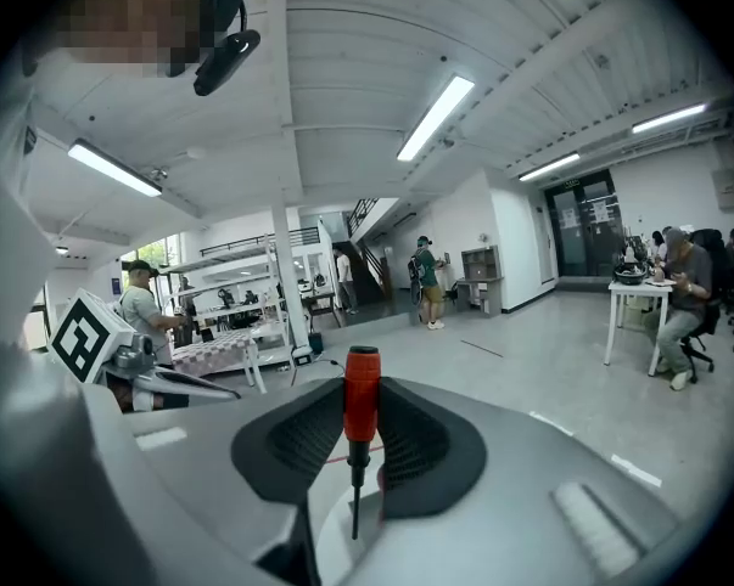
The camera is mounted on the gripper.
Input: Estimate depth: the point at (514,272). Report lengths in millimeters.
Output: 2993 millimeters
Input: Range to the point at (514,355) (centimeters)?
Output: 172.3 centimeters
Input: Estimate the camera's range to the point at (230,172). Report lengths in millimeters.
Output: 1874 millimeters
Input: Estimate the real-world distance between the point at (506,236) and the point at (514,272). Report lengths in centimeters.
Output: 71.4 centimeters
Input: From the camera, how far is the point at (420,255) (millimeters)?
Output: 3124 millimeters
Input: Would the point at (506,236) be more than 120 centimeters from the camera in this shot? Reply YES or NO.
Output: YES
